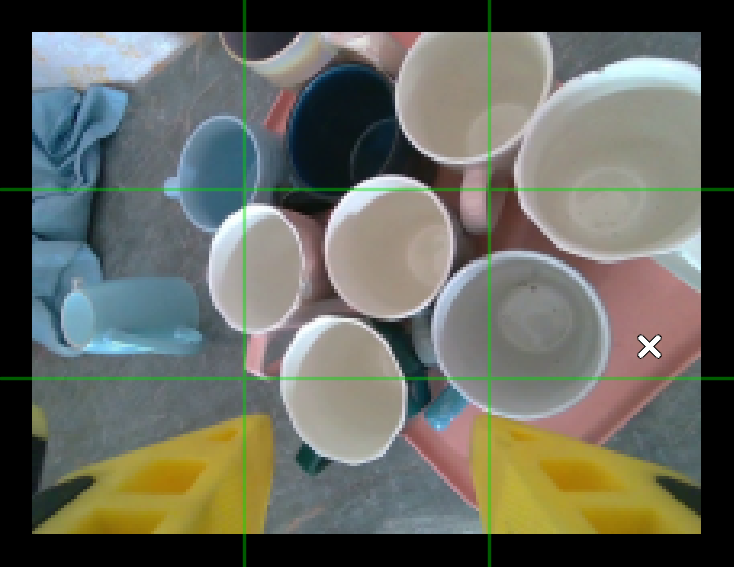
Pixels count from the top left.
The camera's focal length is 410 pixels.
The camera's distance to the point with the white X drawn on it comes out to 10 in.
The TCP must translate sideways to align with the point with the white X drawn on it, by 7 in to the right.
